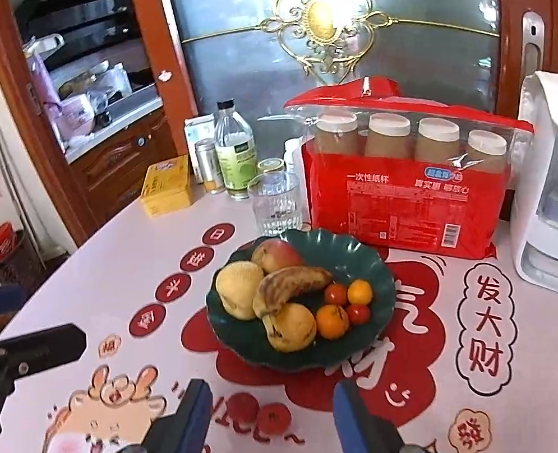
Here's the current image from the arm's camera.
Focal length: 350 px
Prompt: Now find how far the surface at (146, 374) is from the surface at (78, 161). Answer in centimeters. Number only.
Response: 123.8

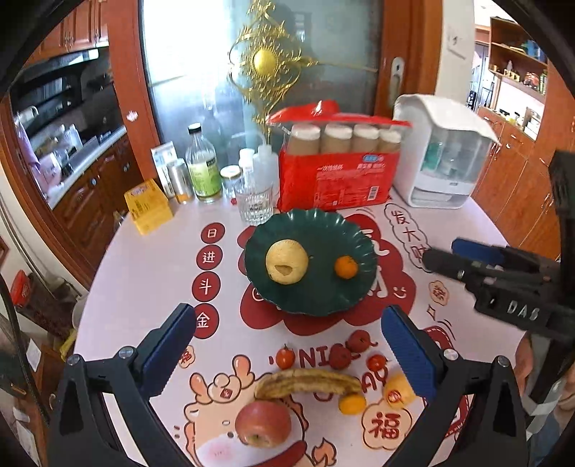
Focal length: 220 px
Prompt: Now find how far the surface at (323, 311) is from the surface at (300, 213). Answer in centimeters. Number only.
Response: 22.0

